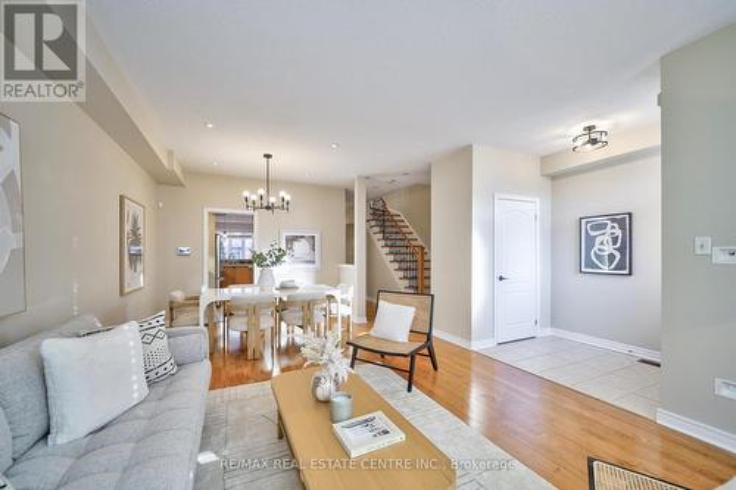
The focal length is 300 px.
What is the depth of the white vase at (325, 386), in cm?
174.5
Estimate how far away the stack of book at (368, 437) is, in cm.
143.3
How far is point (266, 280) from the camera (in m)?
4.15
